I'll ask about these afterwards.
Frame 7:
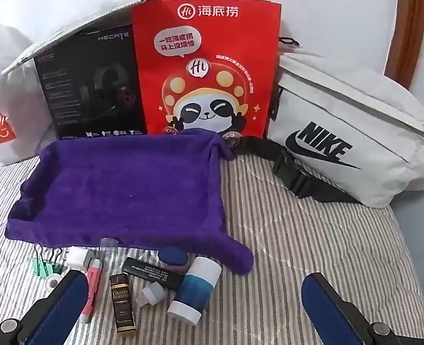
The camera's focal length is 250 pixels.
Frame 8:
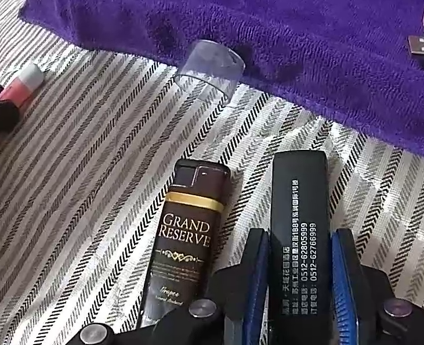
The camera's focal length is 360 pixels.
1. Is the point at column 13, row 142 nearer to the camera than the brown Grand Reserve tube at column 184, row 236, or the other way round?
the brown Grand Reserve tube at column 184, row 236
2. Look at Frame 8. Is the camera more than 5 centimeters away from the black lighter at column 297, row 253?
yes
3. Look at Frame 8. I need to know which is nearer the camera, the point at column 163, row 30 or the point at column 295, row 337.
the point at column 295, row 337
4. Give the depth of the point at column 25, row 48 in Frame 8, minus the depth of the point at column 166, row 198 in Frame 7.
-14.8 centimeters
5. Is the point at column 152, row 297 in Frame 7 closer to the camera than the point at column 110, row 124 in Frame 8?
no
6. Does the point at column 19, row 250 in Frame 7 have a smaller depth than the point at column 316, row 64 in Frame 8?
no
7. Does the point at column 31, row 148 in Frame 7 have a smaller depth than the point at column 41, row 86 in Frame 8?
no
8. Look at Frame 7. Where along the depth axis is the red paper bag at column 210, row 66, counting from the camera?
around 38.8 centimeters
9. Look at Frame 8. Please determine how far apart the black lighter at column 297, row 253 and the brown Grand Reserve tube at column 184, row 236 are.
around 4.0 centimeters
